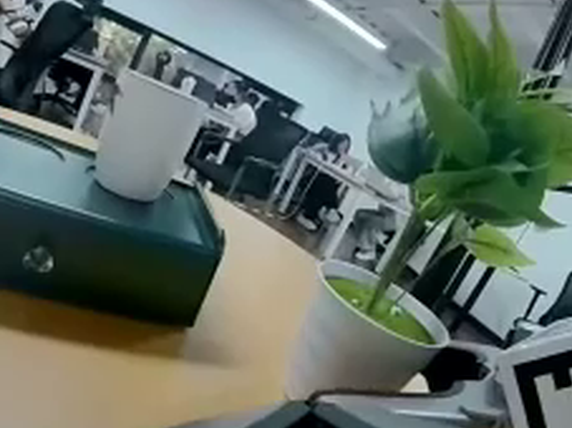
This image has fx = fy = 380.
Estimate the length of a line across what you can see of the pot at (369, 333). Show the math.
True size ≈ 8.6 cm
Edges: (302, 324), (427, 362)
Size in the image = √((427 - 302)² + (362 - 324)²) = 131 px
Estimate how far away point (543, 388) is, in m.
0.155
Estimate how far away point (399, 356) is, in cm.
22.5
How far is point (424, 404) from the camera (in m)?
0.191
